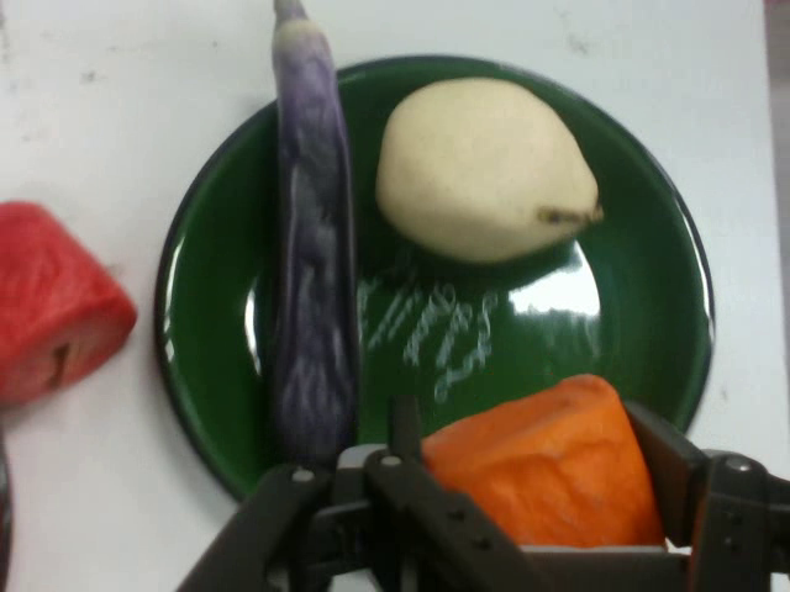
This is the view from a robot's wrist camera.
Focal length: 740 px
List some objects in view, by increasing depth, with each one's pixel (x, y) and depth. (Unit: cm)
red toy fruit: [63, 315]; 27.1 cm
purple eggplant: [315, 385]; 27.7 cm
green plate: [627, 302]; 32.0 cm

